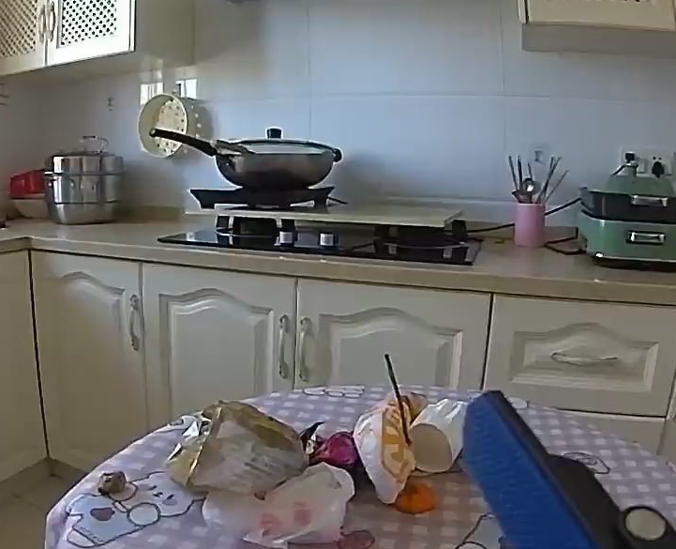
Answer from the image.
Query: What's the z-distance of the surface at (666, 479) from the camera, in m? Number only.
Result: 0.49
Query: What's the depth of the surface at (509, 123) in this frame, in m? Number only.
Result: 1.57
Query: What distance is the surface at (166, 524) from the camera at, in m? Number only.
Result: 0.43
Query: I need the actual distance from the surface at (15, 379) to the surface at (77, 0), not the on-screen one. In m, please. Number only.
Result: 1.23
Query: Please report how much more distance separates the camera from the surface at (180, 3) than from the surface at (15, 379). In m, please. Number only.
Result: 0.29
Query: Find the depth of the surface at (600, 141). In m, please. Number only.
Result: 1.50
